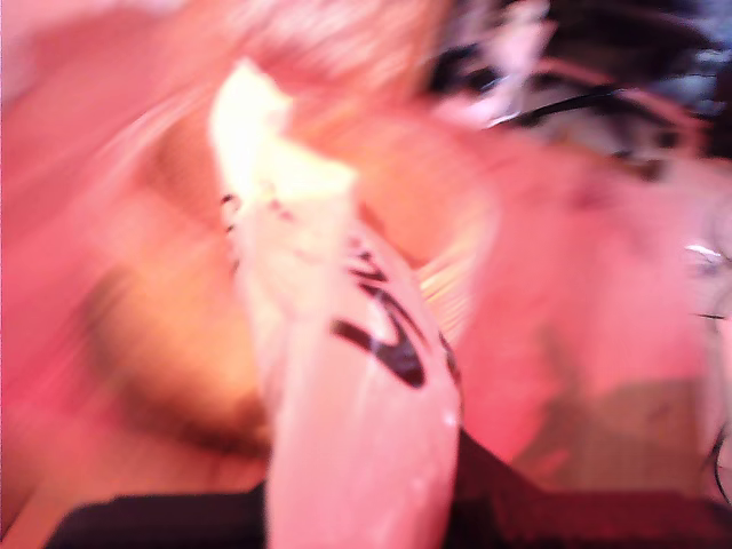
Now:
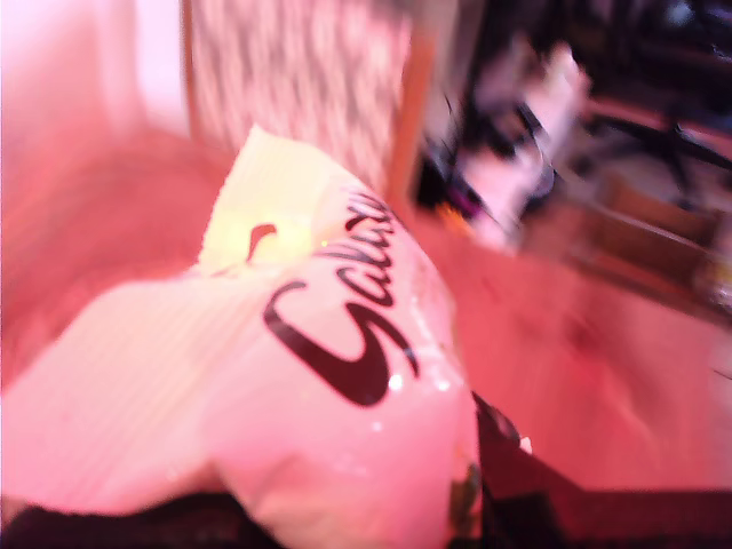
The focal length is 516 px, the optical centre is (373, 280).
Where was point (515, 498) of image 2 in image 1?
on the gripper
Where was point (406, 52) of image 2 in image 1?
out of view
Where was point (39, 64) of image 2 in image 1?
out of view
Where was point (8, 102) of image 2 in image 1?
out of view
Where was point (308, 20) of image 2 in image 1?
out of view
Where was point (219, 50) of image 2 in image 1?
out of view
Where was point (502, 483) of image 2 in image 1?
on the gripper
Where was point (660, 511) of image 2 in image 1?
on the gripper
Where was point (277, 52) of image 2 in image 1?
out of view
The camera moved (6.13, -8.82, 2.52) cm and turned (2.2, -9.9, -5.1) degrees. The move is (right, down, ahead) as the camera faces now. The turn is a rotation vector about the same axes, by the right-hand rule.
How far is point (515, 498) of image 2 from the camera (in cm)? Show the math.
Match in image 1: it moves with the camera, so can't triangulate
Estimated depth ≈ 7.2 cm
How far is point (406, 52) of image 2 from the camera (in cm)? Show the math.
Match in image 1: out of view, so can't triangulate
Estimated depth ≈ 53.0 cm
